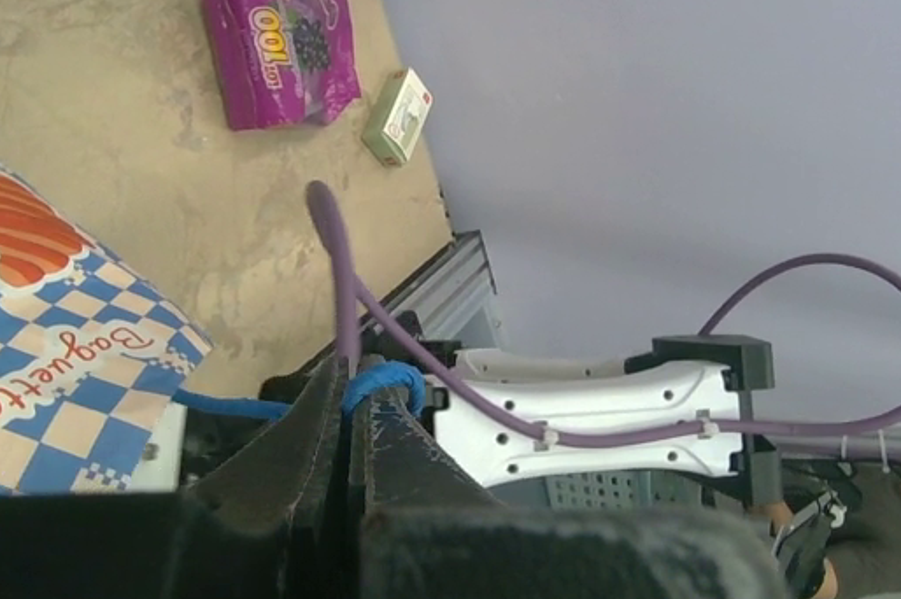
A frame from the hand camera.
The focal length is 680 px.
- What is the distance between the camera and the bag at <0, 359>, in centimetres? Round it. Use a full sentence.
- The distance between the lens and the bag at <0, 359> is 19 centimetres.
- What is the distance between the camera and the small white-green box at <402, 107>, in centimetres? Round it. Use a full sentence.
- The distance between the lens and the small white-green box at <402, 107> is 80 centimetres.
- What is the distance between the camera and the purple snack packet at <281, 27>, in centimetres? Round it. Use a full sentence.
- The distance between the lens and the purple snack packet at <281, 27> is 60 centimetres.
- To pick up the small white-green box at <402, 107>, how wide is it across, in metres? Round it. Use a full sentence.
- The estimated width of the small white-green box at <402, 107> is 0.06 metres.
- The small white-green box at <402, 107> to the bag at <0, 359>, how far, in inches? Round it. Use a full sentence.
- Measured point to point, the small white-green box at <402, 107> and the bag at <0, 359> are 26 inches apart.
